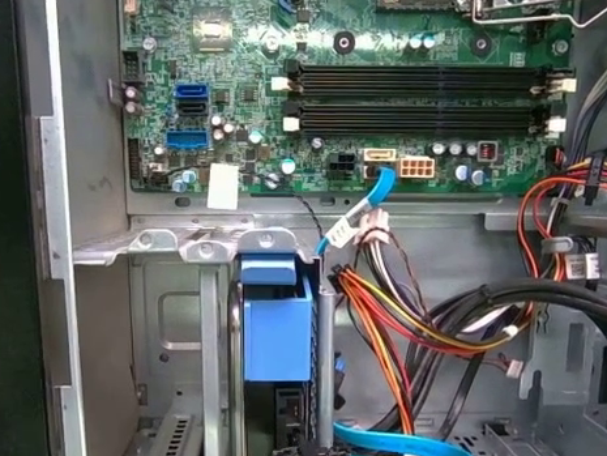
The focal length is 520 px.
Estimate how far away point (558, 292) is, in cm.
24.4
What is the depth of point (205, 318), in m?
0.17
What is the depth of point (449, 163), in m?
0.29
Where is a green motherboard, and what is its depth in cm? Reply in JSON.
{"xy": [308, 75], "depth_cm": 28.2}
